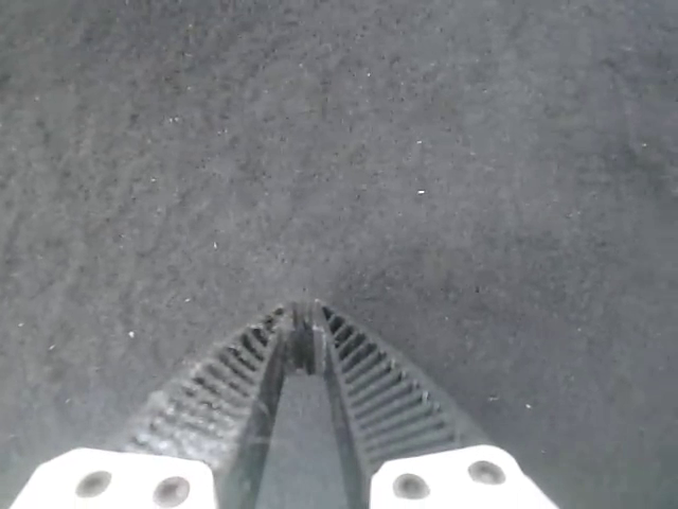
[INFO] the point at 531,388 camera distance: 134 millimeters
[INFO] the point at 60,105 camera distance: 150 millimeters
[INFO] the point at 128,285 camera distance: 144 millimeters
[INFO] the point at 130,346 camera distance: 143 millimeters
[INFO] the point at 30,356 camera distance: 145 millimeters
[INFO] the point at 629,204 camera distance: 133 millimeters
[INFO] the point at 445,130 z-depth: 140 millimeters
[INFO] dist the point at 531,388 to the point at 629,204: 58 millimeters
